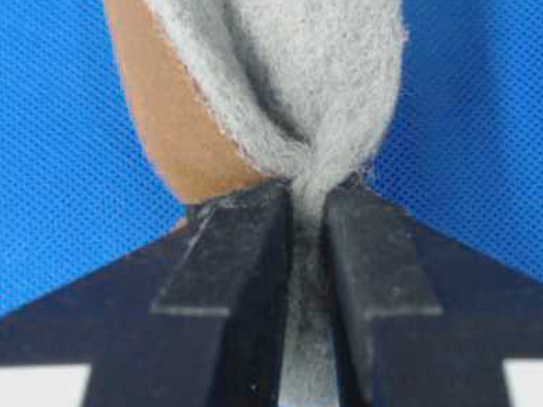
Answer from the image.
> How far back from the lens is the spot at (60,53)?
Depth: 18.2 cm.
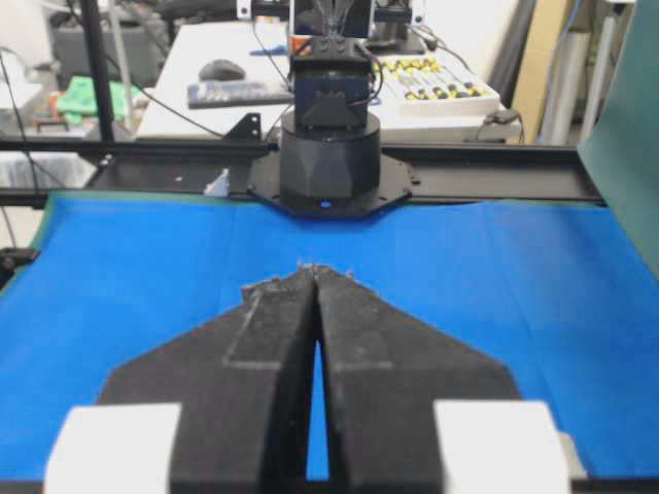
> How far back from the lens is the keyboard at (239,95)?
Depth: 118.7 cm.
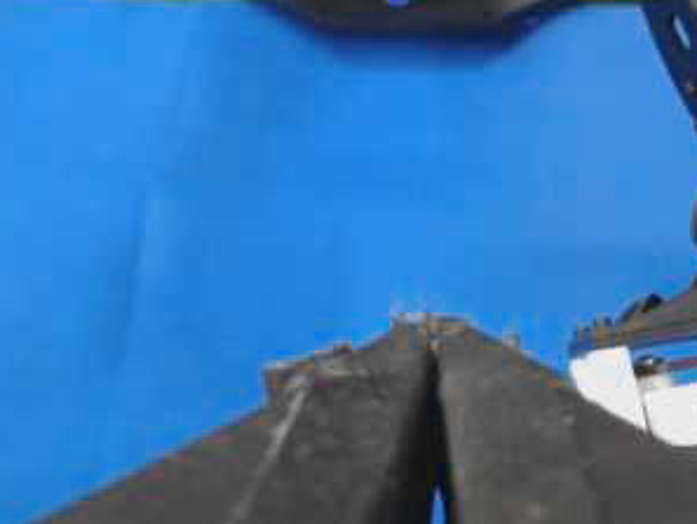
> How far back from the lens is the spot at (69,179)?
Depth: 65.0 cm.
